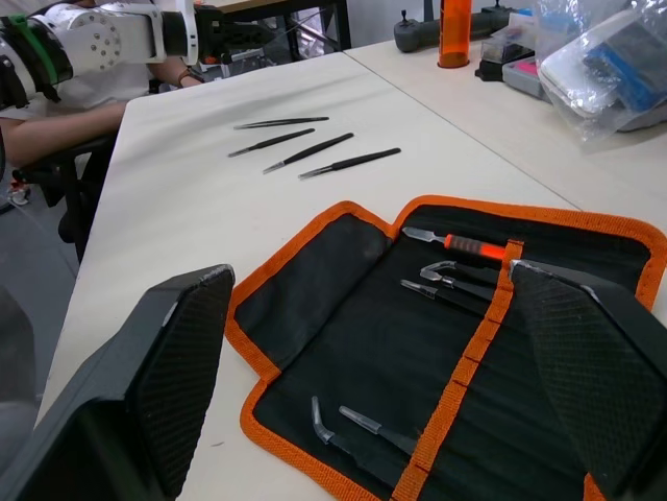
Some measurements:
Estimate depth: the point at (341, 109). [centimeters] 53.4 centimeters
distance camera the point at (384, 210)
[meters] 0.350 meters
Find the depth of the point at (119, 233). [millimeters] 380 millimeters
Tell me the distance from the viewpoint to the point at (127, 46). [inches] 17.5 inches
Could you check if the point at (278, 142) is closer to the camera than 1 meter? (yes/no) yes
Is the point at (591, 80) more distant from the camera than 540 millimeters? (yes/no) no
